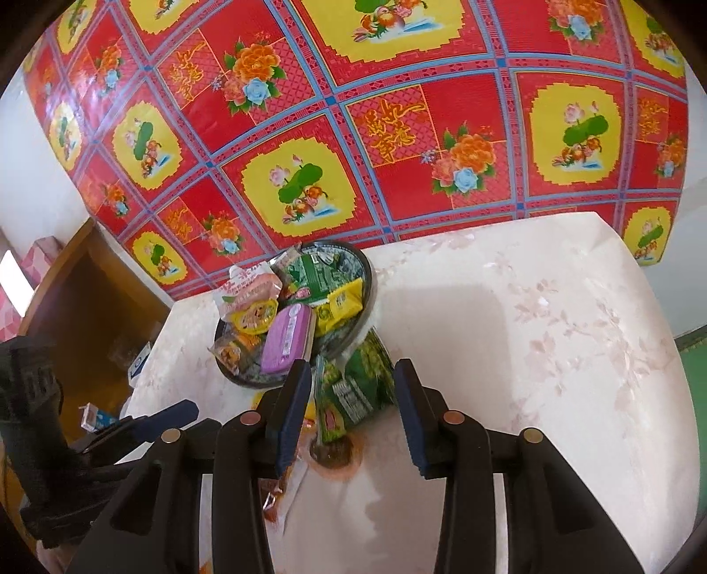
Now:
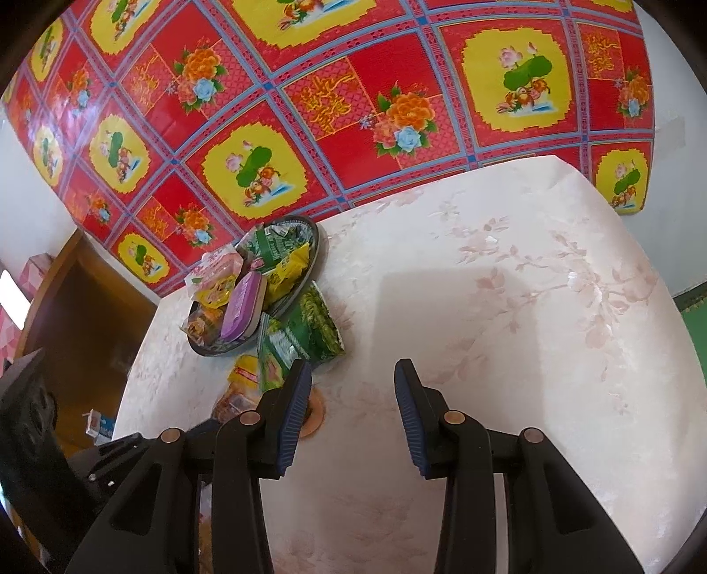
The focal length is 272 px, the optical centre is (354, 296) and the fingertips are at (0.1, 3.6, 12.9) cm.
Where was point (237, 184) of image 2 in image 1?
[278, 199]
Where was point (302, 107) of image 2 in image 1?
[364, 130]
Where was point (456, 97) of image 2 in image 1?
[518, 146]
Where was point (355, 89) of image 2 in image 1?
[424, 121]
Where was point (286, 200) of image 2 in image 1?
[330, 223]
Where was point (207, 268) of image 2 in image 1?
[239, 286]
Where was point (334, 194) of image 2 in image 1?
[381, 224]
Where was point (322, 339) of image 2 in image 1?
[386, 392]
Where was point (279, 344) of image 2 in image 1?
[344, 397]
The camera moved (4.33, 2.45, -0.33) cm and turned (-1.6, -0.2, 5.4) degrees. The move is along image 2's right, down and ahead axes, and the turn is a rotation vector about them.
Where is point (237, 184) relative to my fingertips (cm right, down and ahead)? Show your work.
Match in image 1: (278, 199)
Lens distortion: too large to triangulate
Depth ≈ 27.1 cm
Right of the camera ≈ -13.4 cm
Down from the camera ≈ -12.8 cm
Offset = (right, down, depth) − fingertips = (-13.4, -12.8, 27.1) − (0.1, 3.6, 12.9) = (-13.5, -16.4, 14.2) cm
Between the fingers? no
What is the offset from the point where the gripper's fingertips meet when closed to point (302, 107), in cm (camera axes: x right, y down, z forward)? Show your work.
Match in image 1: (364, 130)
Lens distortion: too large to triangulate
Depth ≈ 20.3 cm
Right of the camera ≈ -4.8 cm
Down from the camera ≈ -17.3 cm
Offset = (right, down, depth) − fingertips = (-4.8, -17.3, 20.3) − (0.1, 3.6, 12.9) = (-4.9, -20.9, 7.4) cm
Between the fingers? no
